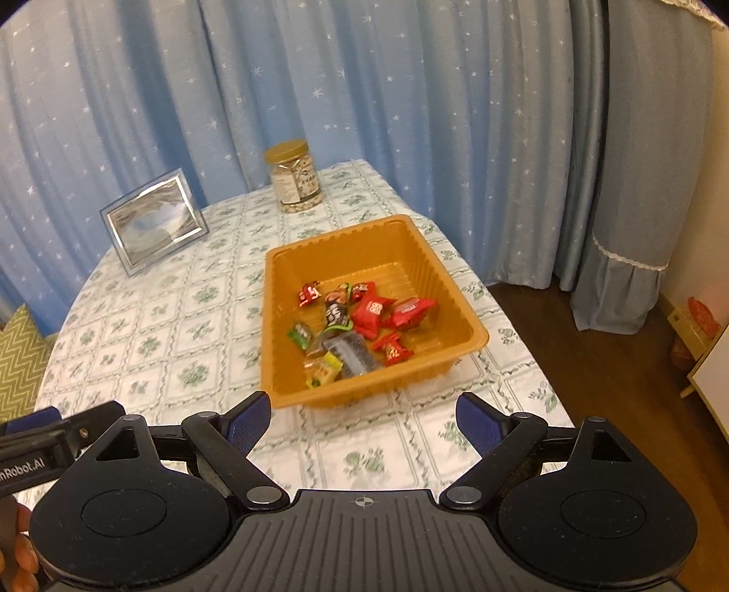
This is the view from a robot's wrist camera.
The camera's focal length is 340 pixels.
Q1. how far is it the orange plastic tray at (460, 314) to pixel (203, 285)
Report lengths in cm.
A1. 45.7

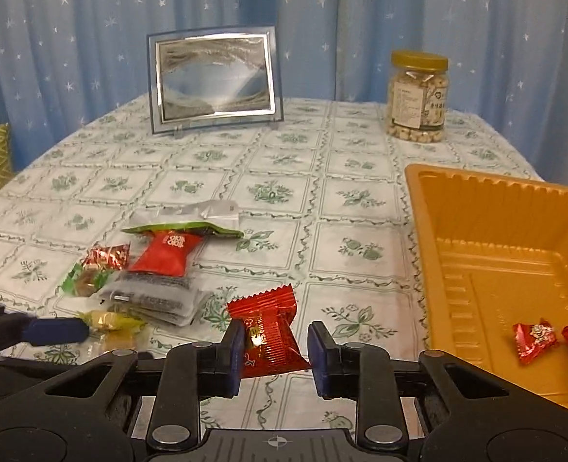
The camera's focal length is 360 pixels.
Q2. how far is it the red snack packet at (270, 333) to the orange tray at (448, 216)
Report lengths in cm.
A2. 25.2

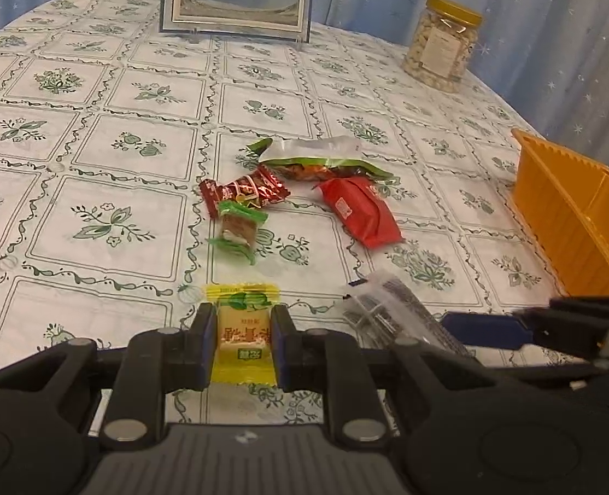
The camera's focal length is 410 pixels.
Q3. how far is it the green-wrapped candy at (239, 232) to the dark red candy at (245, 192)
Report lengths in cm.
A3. 3.8

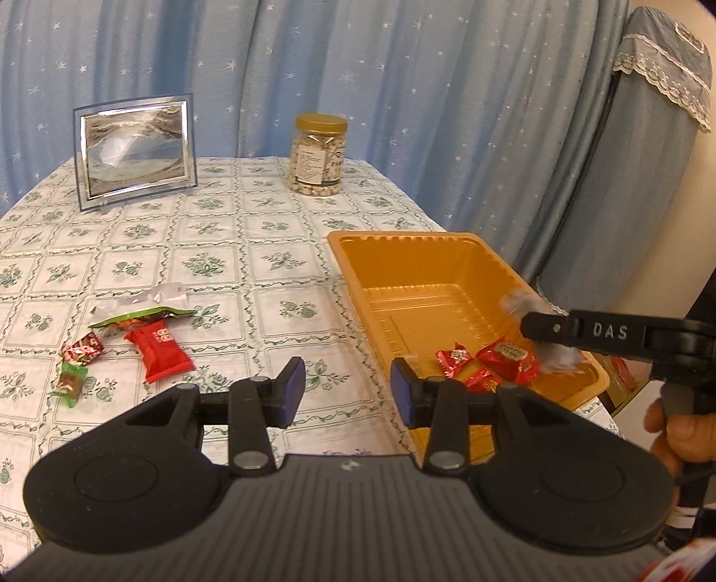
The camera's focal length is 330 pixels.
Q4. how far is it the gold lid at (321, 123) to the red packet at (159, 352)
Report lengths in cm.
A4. 45.2

